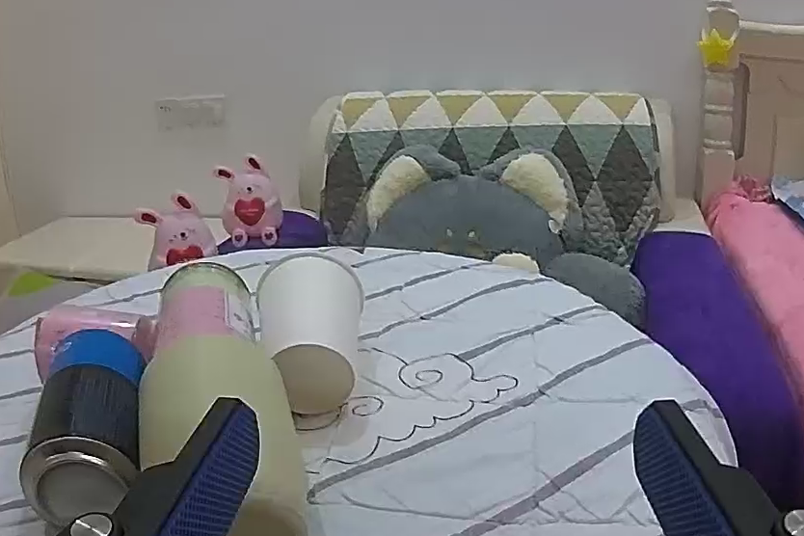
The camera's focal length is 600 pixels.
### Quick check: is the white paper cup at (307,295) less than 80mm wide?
yes

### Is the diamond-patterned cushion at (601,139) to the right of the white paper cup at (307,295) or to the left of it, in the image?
right

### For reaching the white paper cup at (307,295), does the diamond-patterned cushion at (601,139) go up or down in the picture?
down

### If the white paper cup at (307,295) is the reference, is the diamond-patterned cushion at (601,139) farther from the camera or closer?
farther

